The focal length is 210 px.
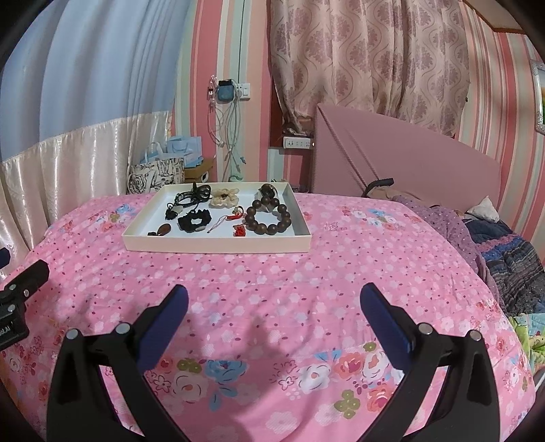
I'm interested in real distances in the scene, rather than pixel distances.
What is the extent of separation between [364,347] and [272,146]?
1.051 m

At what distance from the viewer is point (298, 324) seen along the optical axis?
0.727 feet

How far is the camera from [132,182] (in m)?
0.701

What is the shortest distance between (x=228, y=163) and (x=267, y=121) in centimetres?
31.4

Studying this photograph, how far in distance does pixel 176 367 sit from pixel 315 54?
1206 mm

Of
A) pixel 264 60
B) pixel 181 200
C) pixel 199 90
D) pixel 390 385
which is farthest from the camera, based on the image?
pixel 199 90

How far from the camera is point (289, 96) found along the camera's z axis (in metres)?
0.896

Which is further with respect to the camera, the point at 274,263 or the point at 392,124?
the point at 392,124

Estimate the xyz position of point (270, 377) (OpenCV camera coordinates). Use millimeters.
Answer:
(-3, 149, 163)

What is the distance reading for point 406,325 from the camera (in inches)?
2.55

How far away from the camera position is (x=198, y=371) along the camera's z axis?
15.9cm

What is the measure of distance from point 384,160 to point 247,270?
1041 millimetres

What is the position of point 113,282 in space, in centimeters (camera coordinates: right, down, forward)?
(-24.3, 9.0, 24.4)

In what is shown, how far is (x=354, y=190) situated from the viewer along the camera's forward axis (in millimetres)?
1051

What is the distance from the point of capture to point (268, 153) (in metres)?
1.095

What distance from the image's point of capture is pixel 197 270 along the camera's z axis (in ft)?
0.952

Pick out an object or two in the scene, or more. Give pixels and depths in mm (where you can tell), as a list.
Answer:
- bead bracelet (269, 218)
- bed (273, 272): 298 mm
- tray (218, 245): 316 mm

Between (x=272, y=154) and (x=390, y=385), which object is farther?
(x=272, y=154)
